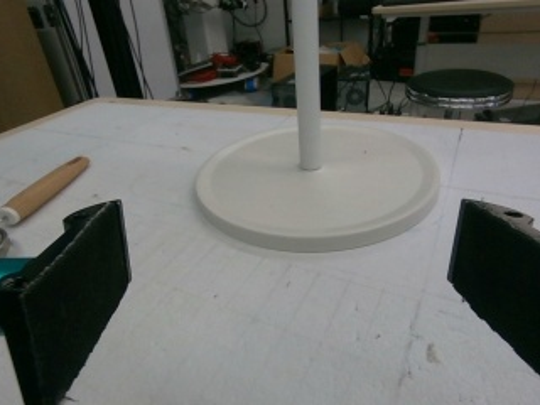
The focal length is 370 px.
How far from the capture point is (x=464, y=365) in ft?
0.55

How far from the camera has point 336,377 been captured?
0.17 meters

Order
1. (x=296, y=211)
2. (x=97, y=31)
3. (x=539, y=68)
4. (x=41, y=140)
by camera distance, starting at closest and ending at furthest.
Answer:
(x=296, y=211) < (x=41, y=140) < (x=97, y=31) < (x=539, y=68)

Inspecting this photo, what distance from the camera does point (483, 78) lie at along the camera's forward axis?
1.22 meters

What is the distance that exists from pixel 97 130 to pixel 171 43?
7.928 ft

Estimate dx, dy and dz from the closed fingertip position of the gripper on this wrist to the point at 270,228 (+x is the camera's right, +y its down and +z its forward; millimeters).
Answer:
(-2, 9, 138)

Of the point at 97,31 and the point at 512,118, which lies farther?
the point at 512,118

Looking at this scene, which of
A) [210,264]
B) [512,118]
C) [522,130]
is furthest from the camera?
[512,118]

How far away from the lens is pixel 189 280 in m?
0.23

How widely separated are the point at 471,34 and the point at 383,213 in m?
1.83

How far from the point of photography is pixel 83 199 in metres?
0.34

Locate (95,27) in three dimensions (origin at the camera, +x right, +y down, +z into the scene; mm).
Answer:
(-658, -658, 1335)

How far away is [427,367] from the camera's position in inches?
6.66

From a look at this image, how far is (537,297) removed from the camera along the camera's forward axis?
7.3 centimetres

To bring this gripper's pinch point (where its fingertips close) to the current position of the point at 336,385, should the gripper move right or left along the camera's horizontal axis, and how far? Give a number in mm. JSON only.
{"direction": "right", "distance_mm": 27}

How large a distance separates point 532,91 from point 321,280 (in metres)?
1.83

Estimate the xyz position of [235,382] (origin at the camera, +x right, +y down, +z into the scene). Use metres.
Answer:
(-0.016, 0.084, 0.170)

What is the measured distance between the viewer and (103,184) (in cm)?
36.2

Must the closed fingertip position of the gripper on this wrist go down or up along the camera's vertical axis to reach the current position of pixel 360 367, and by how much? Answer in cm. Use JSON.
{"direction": "down", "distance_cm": 6.8}

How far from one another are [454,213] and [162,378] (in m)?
0.22

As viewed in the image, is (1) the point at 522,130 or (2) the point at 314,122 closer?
(2) the point at 314,122

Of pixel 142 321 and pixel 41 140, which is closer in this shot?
pixel 142 321

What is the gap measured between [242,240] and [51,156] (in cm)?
32.6

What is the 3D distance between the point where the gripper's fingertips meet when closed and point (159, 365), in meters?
0.12

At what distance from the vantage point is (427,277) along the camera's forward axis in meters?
0.22

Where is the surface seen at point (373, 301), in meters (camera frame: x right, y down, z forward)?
(0.057, 0.054, 0.204)

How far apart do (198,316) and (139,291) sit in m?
0.05
